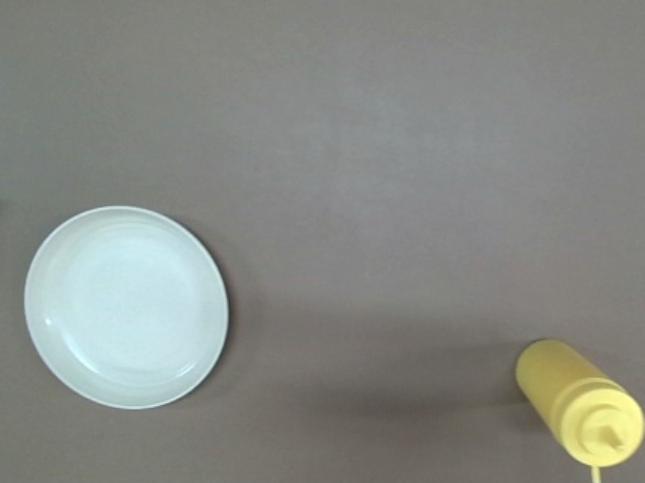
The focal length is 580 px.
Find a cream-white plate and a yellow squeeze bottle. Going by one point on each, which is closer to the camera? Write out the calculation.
Cream-white plate: at (128, 309), depth ≈ 58.0 cm
Yellow squeeze bottle: at (593, 417), depth ≈ 41.9 cm
Compare the depths: 41.9 < 58.0
Closer: yellow squeeze bottle
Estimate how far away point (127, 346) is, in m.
0.587
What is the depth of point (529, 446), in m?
0.603
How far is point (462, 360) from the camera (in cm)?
58.9
